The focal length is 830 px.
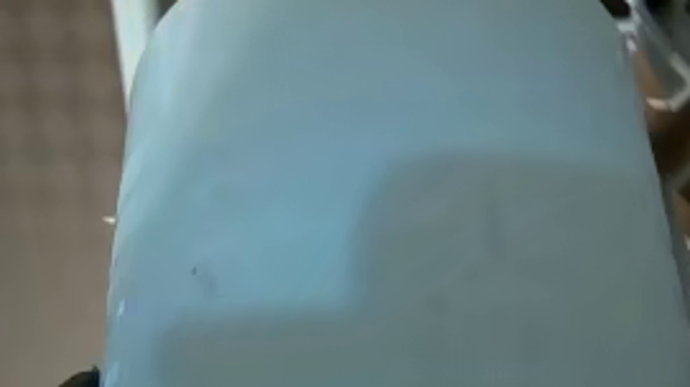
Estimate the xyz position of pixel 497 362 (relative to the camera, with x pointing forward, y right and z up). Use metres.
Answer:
(0.072, 0.013, -0.014)

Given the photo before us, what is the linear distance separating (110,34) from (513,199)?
0.736 feet

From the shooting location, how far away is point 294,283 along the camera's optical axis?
0.07m

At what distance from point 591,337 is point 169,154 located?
0.05m

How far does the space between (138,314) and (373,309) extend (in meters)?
0.03

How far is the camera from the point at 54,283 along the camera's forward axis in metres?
0.32

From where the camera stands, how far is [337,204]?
0.08 meters

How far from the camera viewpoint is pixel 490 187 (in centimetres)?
7.8

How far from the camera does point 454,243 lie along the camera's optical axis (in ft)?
0.25

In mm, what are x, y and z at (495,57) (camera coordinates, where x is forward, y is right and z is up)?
(85, 16, 14)

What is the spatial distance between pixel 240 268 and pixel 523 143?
3.0 centimetres

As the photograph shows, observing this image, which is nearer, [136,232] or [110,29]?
[136,232]

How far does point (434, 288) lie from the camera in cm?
7.4

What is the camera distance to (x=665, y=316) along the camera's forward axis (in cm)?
8.2

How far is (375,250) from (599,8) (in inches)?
1.86

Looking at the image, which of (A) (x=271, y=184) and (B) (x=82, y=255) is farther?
(B) (x=82, y=255)

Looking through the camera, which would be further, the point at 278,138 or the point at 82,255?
the point at 82,255

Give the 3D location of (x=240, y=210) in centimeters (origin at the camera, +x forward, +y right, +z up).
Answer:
(8.0, -1.0, -0.1)

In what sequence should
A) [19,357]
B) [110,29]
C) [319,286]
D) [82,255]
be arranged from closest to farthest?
[319,286]
[110,29]
[82,255]
[19,357]

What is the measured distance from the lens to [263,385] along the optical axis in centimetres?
7.3

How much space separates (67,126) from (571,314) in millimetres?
248

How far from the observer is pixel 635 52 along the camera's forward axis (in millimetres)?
226

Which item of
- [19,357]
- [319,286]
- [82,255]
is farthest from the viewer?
[19,357]
